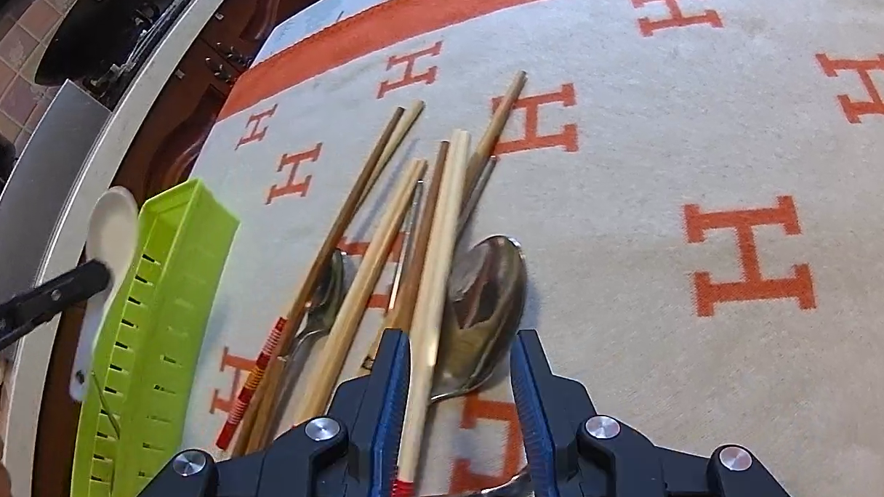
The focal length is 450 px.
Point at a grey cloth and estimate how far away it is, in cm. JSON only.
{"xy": [762, 115], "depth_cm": 15.5}
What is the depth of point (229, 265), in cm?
29.4
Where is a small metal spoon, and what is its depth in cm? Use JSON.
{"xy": [487, 493], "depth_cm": 14.1}
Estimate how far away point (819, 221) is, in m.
0.126
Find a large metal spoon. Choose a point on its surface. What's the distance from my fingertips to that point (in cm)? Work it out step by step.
Where the fingertips would meet: pixel (460, 359), depth ≈ 12.9 cm
Large metal spoon: pixel (483, 304), depth ≈ 16.2 cm
Ahead = object depth − fingertip depth = 16.2 − 12.9 = 3.3 cm
Right of the fingertips ≈ 0.8 cm
Down from the fingertips ≈ -1.2 cm
Distance = √(ahead² + right² + down²) = √(3.3² + 0.8² + (-1.2)²) = 3.6 cm
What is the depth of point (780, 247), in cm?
13.2
